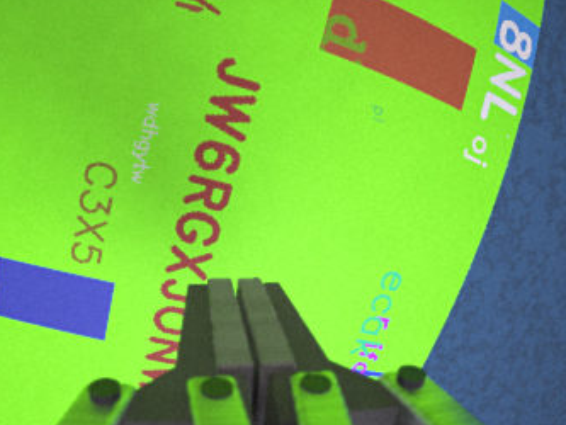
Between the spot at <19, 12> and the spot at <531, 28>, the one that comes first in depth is the spot at <19, 12>.
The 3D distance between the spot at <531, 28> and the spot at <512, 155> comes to 49.8 in.
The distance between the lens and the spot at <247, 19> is 4.5 in.
